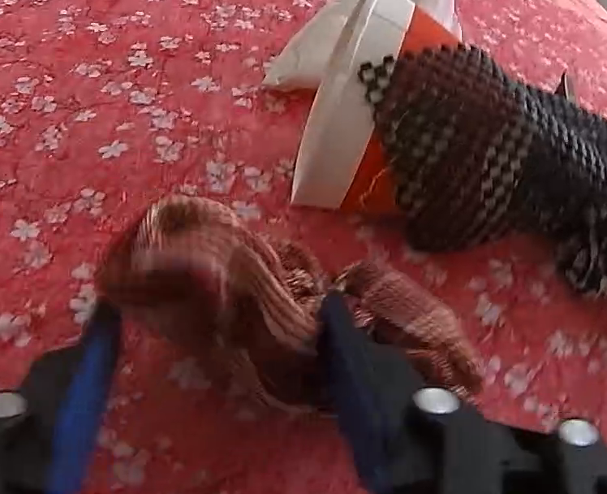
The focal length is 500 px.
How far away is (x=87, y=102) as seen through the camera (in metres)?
0.20

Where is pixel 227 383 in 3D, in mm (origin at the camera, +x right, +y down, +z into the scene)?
(-22, 41, 145)

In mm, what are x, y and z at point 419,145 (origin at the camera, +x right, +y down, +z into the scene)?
(41, -35, 171)

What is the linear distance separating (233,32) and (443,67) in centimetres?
13.4

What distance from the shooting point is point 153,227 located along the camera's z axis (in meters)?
0.11

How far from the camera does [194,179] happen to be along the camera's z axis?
0.19 m

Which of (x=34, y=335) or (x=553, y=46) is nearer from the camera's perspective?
(x=34, y=335)

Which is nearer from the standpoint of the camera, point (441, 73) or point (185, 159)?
point (441, 73)

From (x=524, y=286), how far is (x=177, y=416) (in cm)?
14.7

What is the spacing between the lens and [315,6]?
11.56 inches

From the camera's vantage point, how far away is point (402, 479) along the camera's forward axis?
0.07 metres

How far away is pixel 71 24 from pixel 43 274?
157 millimetres

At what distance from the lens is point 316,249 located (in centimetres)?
18.3

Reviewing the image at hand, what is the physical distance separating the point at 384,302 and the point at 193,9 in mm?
212

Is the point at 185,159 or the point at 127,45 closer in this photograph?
the point at 185,159

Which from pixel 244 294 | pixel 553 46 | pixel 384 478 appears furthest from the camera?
pixel 553 46

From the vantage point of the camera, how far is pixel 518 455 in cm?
7.5

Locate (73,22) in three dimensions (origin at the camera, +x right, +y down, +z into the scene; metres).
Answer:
(-0.122, -0.121, 0.230)

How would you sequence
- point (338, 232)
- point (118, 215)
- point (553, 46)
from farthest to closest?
point (553, 46), point (338, 232), point (118, 215)

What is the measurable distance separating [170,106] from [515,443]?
0.19 meters

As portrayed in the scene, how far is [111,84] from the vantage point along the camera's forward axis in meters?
0.21

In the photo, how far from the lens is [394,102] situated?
166 mm
